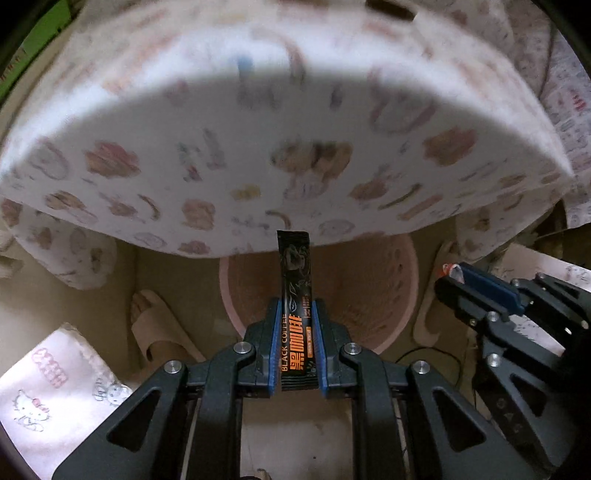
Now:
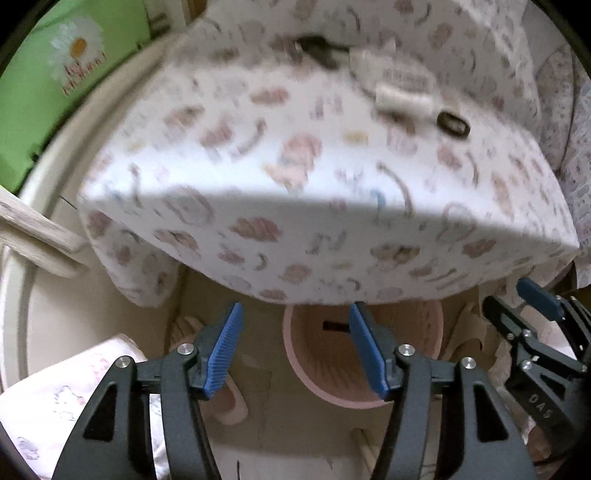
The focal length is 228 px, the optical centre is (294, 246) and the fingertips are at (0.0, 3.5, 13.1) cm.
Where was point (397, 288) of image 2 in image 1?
[343, 220]
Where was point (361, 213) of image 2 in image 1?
[215, 92]
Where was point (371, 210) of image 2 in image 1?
[229, 81]
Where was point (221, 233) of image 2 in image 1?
[87, 180]
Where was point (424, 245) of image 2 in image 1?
[356, 138]
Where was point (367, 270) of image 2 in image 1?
[285, 195]
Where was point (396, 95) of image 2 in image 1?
out of view
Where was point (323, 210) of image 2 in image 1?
[158, 103]
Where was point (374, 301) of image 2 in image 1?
[320, 240]
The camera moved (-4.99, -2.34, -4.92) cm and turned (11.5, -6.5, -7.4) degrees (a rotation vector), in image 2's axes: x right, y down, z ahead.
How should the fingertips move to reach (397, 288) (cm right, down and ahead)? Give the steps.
Same point in image 1: (343, 220)
Lens distortion: too large to triangulate
Estimated depth: about 21.9 cm
Right of the camera: about 10.8 cm
Down from the camera: about 4.4 cm
Offset = (right, down, depth) - fingertips = (10.8, 4.4, 21.9) - (0.0, 3.5, 13.1) = (10.8, 0.9, 8.8) cm
Between the fingers? no
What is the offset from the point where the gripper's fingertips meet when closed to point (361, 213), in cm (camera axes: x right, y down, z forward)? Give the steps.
Same point in image 1: (215, 92)
Lens distortion: too large to triangulate
Estimated depth: about 12.1 cm
Right of the camera: about 3.7 cm
Down from the camera: about -1.8 cm
Offset = (right, down, depth) - fingertips = (3.7, -1.8, 12.1) - (0.0, 3.5, 13.1) = (3.7, -5.3, -1.0) cm
Between the fingers? no
